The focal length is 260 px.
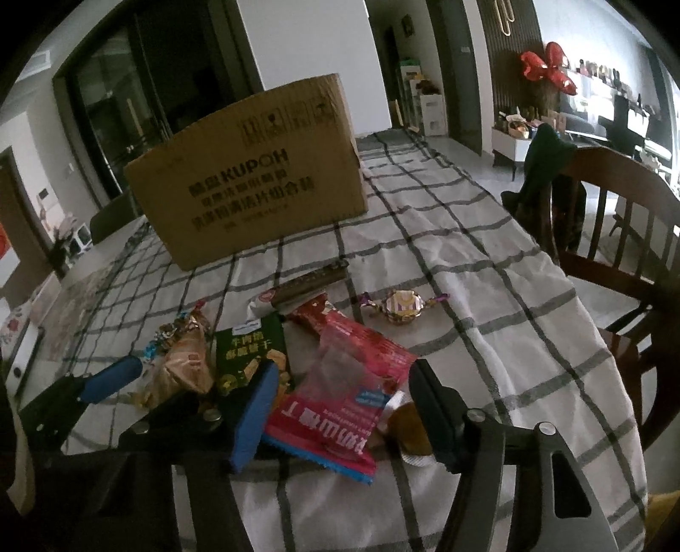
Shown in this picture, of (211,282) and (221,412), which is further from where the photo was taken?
(211,282)

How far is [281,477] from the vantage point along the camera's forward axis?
110mm

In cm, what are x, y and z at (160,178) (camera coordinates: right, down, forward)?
(-17.7, -11.0, 19.0)

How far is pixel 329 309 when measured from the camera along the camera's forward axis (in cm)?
16.2

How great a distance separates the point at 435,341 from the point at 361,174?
17.1 centimetres

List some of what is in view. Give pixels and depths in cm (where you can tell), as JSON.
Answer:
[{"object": "dark bar-shaped snack", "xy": [310, 280], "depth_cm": 19.2}, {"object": "gold candy", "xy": [402, 307], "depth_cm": 15.5}, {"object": "wooden chair", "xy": [616, 238]}]

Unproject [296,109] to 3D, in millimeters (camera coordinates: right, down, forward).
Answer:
(-39, -152, 177)

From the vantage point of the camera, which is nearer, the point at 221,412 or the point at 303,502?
the point at 221,412

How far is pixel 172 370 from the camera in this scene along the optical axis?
0.125 metres

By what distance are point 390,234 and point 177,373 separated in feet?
0.667

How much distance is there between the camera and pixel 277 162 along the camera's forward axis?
20.9cm

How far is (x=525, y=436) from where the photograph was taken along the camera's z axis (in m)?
0.061

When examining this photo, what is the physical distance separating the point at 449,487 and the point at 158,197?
0.321 metres

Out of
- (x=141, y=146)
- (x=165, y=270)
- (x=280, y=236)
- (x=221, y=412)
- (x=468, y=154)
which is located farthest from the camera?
(x=468, y=154)

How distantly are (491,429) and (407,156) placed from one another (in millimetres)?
415

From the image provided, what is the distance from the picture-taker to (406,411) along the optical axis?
0.371 feet

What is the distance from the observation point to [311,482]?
0.106 metres

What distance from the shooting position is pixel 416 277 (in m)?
0.188
